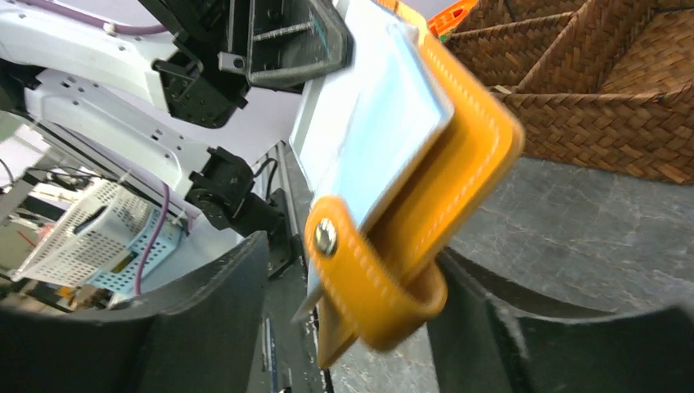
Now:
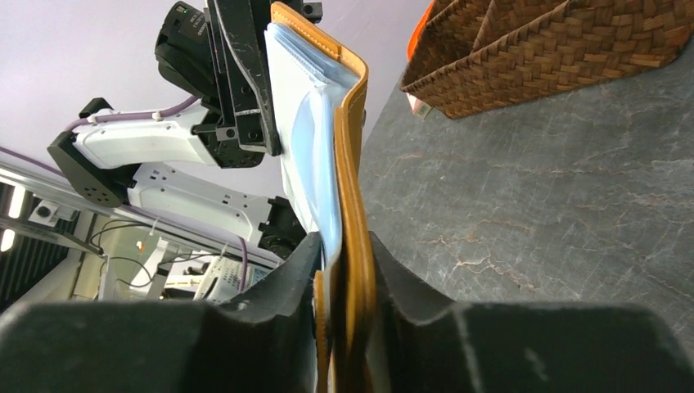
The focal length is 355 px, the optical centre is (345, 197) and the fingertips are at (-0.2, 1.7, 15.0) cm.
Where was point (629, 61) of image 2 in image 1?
[658, 168]
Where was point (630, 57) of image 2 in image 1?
[661, 165]
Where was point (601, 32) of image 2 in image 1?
[659, 134]
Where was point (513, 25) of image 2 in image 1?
[555, 82]
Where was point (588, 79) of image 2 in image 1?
[608, 165]
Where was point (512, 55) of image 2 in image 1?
[556, 114]
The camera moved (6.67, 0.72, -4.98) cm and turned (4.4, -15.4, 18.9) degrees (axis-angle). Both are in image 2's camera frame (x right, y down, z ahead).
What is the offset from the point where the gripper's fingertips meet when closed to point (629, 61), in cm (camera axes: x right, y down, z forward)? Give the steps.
Same point in image 1: (658, 168)
Lens distortion: small
Corrected for the turn = (658, 168) rotated by (-4.4, 15.4, -18.9) degrees = (841, 38)
Shift in x = 841 - 629 = 212 px
Pixels from centre = 841 - 345 = 496 px
Depth = (focal length * move right - pixels from centre * move ahead) / shift = (355 * 6.67 - 496 * (-4.98)) / 212 = (2367.85 - (-2470.08)) / 212 = 4837.93 / 212 = 22.8 cm
Right of the camera ~ 18.5 cm
Down from the camera ~ -8.8 cm
From the fingertips = (right, down, depth) - fingertips = (18.5, -8.8, 22.8) - (-0.2, 1.7, 15.0) = (18.7, -10.5, 7.8) cm
If I closed now, would that point be between the fingertips? no
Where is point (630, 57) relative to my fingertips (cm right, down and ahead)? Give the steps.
Same point in image 1: (661, 165)
Lens distortion: small
Corrected for the turn = (661, 165) rotated by (-4.4, 15.4, -18.9) degrees = (844, 33)
Shift in x = 844 - 630 = 214 px
Pixels from centre = 844 - 345 = 499 px
Depth = (focal length * move right - pixels from centre * move ahead) / shift = (355 * 6.67 - 499 * (-4.98)) / 214 = (2367.85 - (-2485.02)) / 214 = 4852.87 / 214 = 22.7 cm
Right of the camera ~ 18.5 cm
Down from the camera ~ -9.1 cm
From the fingertips = (right, down, depth) - fingertips = (18.5, -9.1, 22.7) - (-0.2, 1.7, 15.0) = (18.7, -10.8, 7.7) cm
If I closed now, would that point be between the fingertips? no
